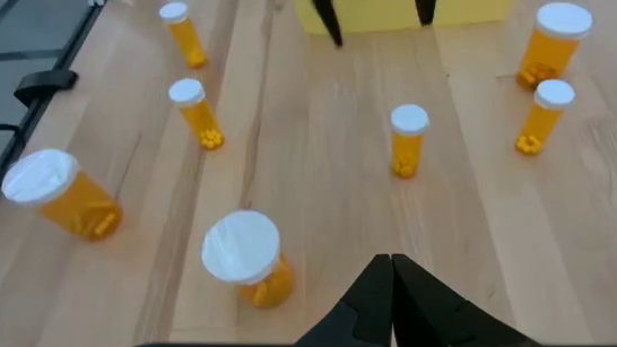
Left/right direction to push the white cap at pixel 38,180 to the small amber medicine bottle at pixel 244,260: right.
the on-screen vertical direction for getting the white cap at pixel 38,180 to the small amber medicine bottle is down
